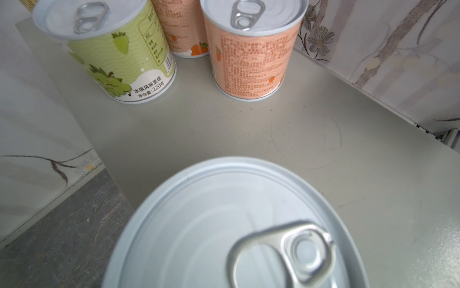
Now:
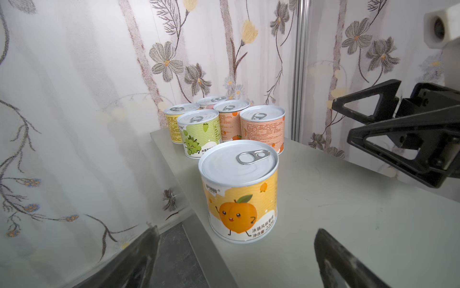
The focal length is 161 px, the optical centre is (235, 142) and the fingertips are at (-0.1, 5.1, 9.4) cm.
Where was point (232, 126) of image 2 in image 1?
[188, 25]
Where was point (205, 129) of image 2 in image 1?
[123, 49]
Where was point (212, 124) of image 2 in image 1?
[138, 31]
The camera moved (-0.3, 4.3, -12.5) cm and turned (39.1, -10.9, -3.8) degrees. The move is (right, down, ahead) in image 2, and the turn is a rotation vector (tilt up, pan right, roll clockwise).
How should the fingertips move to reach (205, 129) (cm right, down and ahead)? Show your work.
Same point in image 1: (123, 49)
Lens distortion: small
With the camera's turn undone = (123, 49) rotated by (-39.1, 10.9, 3.8) degrees = (176, 166)
Parallax in y = 166 - 129 = 37 px
Pixels from centre = 166 - 142 = 24 px
Depth = (focal length * move down - pixels from centre * move ahead) / parallax = (161 * 4.3 - 24 * (-12.5)) / 37 = (692.3 - (-300)) / 37 = 992.3 / 37 = 26.8 cm
Right of the camera ≈ -4.9 cm
Down from the camera ≈ -1.9 cm
Offset = (right, down, depth) - fingertips = (-4.9, -1.9, 26.8) - (-0.1, 5.1, 9.4) = (-4.8, -7.0, 17.4) cm
Between the fingers? no
